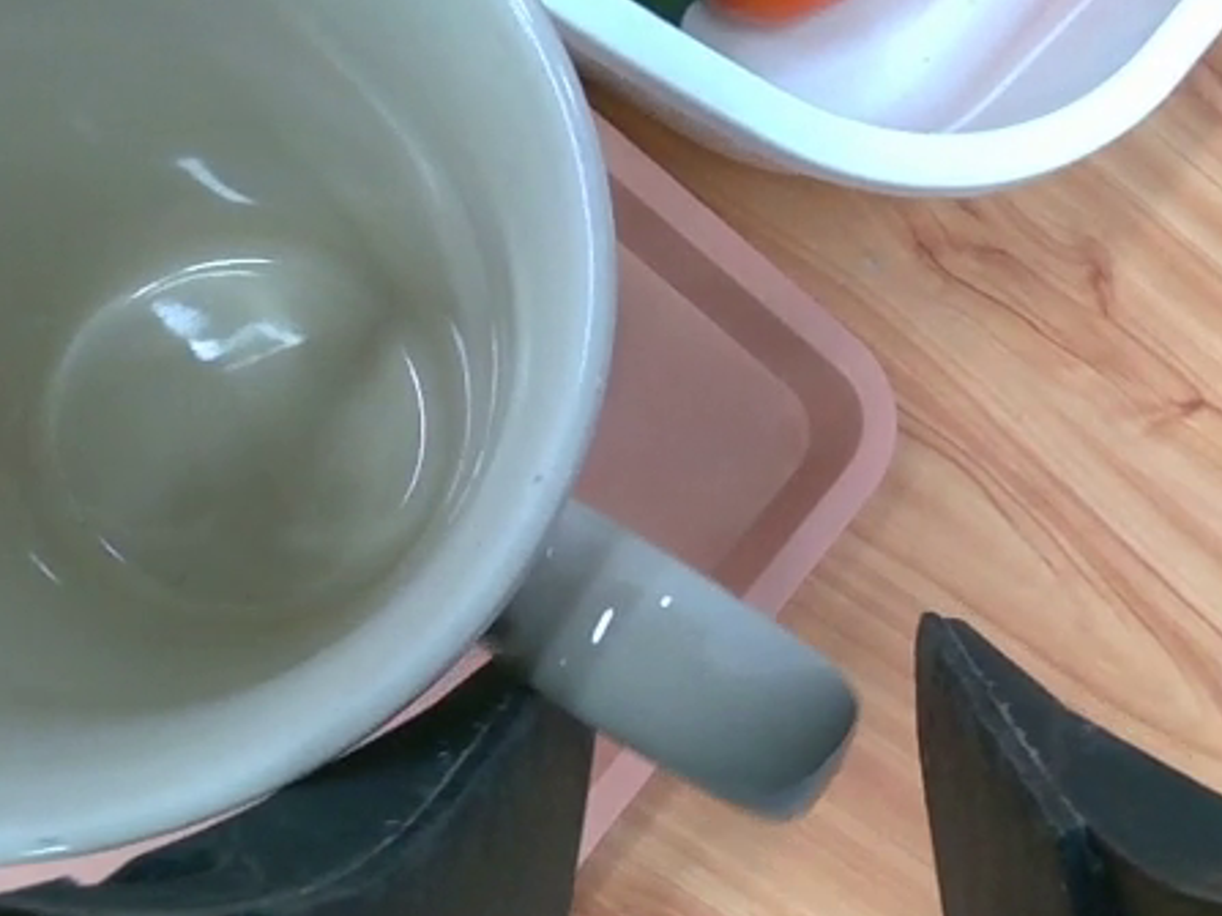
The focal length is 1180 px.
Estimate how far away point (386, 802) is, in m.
0.086
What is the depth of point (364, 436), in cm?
17.9
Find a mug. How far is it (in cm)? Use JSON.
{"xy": [121, 233], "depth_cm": 15.8}
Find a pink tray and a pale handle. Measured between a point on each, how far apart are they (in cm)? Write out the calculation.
Pink tray: at (747, 419), depth ≈ 24.1 cm
Pale handle: at (627, 635), depth ≈ 11.1 cm
Offset in the image plane ≈ 3.2 cm
Depth offset = 24.1 − 11.1 = 13.0 cm
Straight-line distance = √(offset in the image plane² + depth offset²) = √(3.2² + 13.0²) = 13.4 cm
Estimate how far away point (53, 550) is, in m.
0.163
